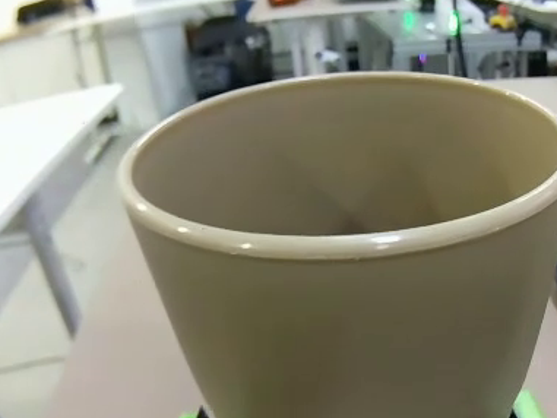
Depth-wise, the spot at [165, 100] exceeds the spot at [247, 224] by 3.433 m.
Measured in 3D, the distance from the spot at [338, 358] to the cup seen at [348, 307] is 0.010 m.
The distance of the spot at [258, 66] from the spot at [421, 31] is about 1.022 m.
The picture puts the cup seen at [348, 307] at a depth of 0.068 m.
